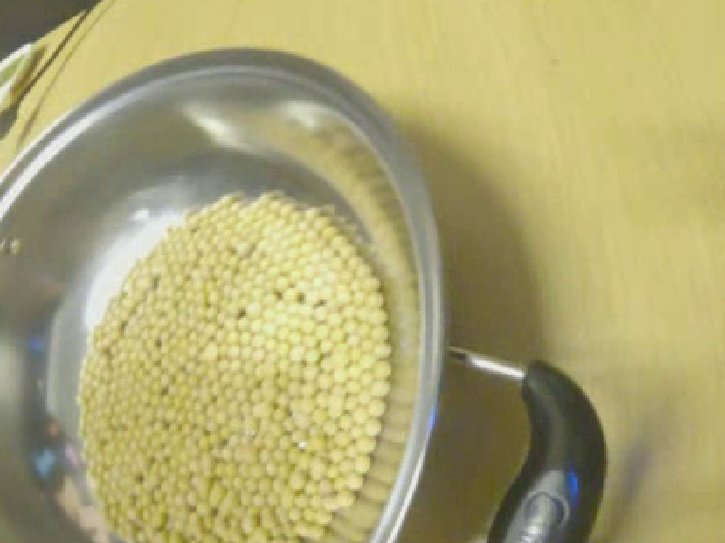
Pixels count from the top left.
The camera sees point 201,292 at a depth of 0.255 m.
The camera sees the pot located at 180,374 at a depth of 0.247 m.
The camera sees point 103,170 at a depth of 0.255 m.
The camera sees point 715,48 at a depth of 0.219 m.
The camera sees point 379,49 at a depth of 0.293 m.
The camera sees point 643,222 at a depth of 0.198 m.
